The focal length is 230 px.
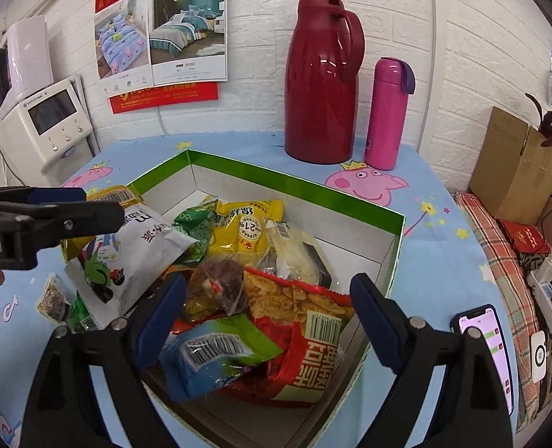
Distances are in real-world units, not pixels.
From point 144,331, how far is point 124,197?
0.537 feet

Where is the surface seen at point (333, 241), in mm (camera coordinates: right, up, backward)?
(62, -19, -242)

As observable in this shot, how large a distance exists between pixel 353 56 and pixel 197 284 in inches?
13.29

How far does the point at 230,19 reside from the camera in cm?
33.0

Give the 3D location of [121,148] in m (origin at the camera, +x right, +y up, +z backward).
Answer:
(-0.433, 0.209, -0.513)

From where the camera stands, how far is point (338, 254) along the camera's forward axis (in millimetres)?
238

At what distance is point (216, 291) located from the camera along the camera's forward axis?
0.455 ft

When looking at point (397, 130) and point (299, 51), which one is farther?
point (397, 130)

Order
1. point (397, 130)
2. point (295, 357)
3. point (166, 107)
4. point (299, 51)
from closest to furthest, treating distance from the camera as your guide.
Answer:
point (295, 357) < point (299, 51) < point (397, 130) < point (166, 107)

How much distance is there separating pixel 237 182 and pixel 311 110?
188 millimetres

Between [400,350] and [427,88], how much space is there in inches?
21.49

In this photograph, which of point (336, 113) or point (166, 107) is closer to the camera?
point (336, 113)

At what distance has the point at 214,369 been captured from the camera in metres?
0.09

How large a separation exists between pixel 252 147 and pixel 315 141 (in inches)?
5.40

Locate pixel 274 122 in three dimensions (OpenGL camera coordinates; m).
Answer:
(-0.003, 0.233, -0.491)

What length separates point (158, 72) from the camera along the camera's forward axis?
40.1 cm

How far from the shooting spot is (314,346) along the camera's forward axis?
0.11 meters

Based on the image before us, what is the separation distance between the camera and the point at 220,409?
127 millimetres

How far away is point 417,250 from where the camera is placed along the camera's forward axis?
23.5cm

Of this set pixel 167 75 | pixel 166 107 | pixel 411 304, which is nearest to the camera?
pixel 411 304

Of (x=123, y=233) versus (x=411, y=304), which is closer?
(x=123, y=233)

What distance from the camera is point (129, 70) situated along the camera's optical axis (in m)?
0.39

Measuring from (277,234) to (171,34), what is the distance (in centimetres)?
50.3
